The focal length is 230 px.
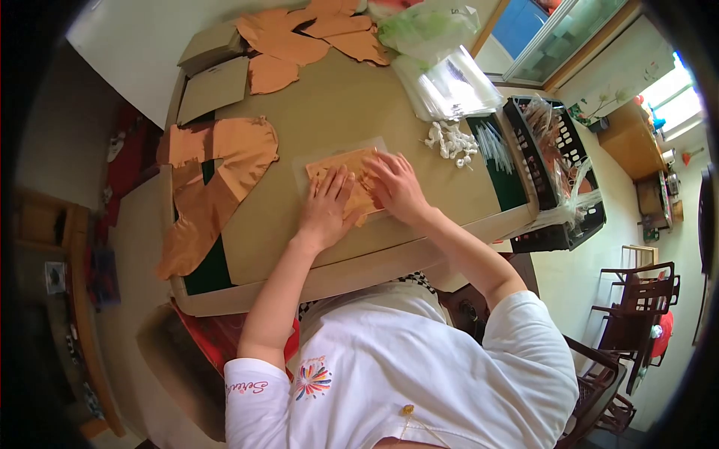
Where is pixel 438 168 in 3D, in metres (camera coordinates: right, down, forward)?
(0.155, -0.115, 0.466)

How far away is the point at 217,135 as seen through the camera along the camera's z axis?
426mm

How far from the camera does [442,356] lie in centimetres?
24.1

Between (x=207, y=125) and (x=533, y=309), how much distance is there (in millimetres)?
730

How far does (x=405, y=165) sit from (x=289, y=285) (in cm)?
28.6

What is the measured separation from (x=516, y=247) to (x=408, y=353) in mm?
600

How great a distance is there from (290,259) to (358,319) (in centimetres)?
15.4

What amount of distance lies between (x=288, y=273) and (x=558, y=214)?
614 mm

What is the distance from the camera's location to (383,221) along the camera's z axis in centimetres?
43.3

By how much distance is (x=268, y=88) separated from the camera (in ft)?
1.479

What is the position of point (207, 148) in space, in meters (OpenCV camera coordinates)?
(-0.368, -0.172, 0.424)

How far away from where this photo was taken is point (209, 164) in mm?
420

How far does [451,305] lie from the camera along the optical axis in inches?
30.80

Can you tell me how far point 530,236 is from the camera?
1.921 ft

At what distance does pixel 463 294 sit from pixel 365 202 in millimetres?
605

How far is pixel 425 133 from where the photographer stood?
0.463m

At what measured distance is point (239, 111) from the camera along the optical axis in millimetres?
436

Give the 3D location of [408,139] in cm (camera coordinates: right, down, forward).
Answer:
(9.0, -17.4, 45.4)
